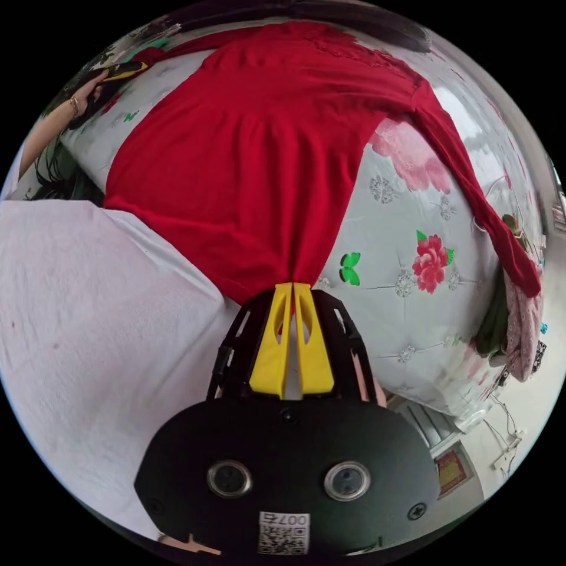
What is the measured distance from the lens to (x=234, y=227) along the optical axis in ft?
0.508

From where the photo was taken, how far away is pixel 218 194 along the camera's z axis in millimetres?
147

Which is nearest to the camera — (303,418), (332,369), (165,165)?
(303,418)

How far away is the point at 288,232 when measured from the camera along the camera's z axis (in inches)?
6.17

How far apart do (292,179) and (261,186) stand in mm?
32

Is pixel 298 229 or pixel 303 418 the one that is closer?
pixel 303 418

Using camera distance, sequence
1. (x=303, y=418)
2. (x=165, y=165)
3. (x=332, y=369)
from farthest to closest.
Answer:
(x=165, y=165)
(x=332, y=369)
(x=303, y=418)

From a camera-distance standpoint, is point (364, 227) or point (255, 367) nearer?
point (255, 367)

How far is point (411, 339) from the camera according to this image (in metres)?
0.198

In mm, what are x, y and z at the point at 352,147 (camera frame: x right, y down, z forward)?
(79, -157, 136)

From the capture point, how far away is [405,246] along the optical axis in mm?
166

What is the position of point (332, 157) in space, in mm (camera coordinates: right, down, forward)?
(53, -139, 140)

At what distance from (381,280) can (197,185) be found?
0.234 meters

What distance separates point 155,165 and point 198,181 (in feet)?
0.258

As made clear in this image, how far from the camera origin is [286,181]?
0.145 meters

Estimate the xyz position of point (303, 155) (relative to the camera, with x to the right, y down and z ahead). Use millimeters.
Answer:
(22, -137, 139)

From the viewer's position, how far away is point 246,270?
6.56 inches

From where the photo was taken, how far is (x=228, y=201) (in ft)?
0.489

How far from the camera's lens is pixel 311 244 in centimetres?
15.9

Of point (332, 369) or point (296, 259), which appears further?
point (296, 259)

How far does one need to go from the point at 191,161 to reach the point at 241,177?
0.068 meters

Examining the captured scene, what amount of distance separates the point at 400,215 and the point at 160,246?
284mm

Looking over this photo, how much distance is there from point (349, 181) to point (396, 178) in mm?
71
